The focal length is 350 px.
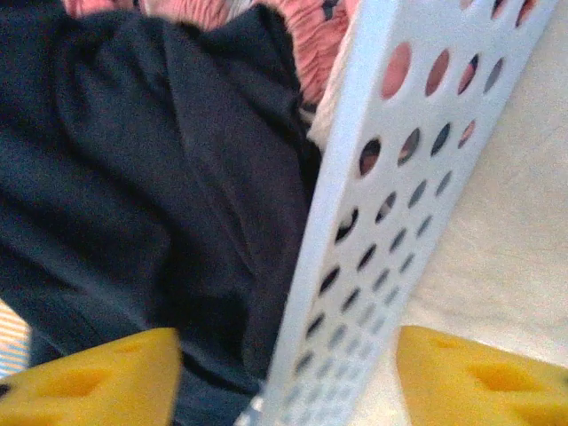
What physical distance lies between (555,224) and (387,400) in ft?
0.36

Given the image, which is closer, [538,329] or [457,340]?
[457,340]

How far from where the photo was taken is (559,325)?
104 mm

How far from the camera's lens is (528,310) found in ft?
0.36

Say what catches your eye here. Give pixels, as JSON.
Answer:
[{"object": "navy T-shirt", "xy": [151, 177]}]

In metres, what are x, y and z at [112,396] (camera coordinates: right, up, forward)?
(-0.029, -0.032, 0.061)

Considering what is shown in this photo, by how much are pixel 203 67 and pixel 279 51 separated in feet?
0.09

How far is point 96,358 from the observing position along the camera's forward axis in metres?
0.07

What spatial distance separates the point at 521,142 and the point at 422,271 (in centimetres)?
5.6

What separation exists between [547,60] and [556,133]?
0.02 m

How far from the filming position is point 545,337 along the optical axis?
10.8cm

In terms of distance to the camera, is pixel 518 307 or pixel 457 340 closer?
pixel 457 340

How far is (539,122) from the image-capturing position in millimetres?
96

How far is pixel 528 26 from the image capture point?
8.5cm

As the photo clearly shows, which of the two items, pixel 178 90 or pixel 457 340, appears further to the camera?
pixel 178 90

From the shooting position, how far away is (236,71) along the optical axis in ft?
0.37

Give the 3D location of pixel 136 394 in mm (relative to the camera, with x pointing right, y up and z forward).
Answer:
(-29, -36, 69)

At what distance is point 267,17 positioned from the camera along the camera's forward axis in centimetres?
11.5
